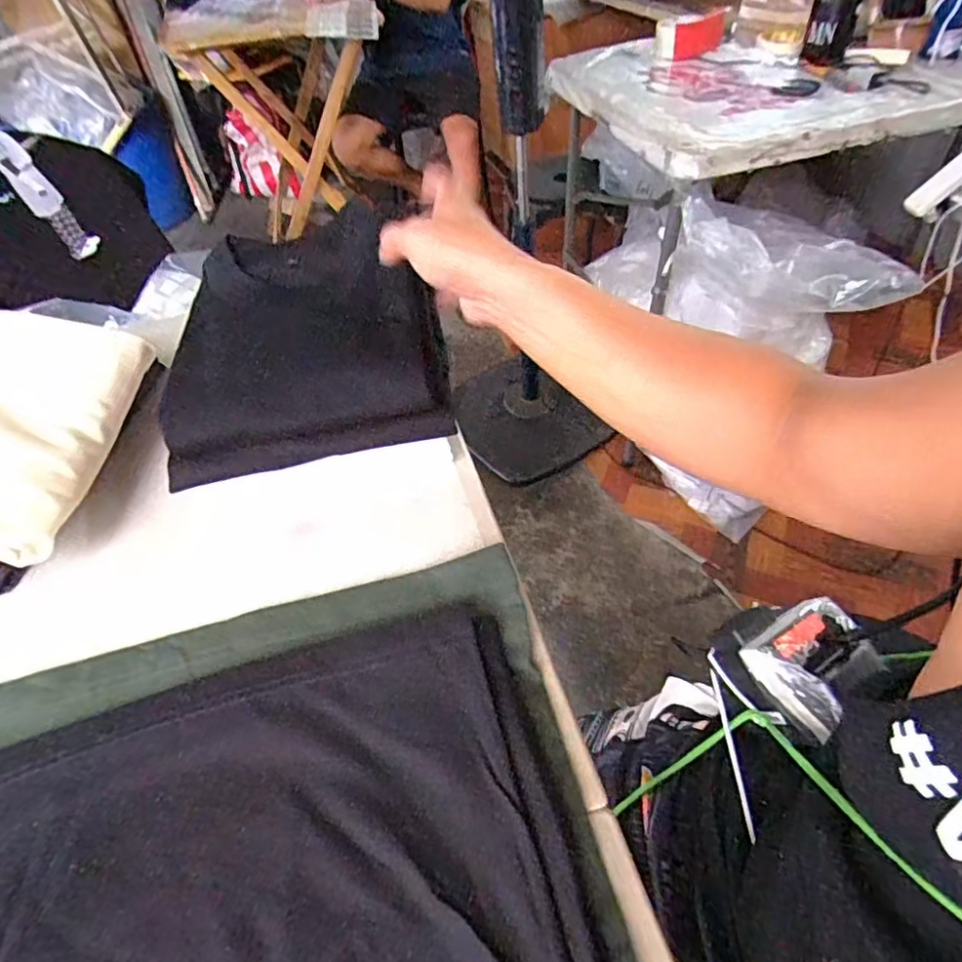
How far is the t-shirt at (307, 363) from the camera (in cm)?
48.0
